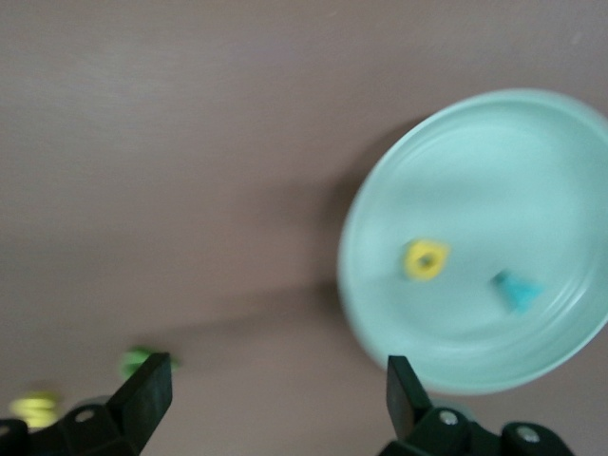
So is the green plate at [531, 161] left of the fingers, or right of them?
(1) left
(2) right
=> (2) right
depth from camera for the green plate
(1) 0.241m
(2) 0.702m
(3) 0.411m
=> (1) 0.241m
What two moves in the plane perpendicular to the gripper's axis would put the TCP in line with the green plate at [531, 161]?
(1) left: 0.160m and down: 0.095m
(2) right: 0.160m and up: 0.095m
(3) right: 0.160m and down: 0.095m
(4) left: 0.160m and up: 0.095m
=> (2) right: 0.160m and up: 0.095m
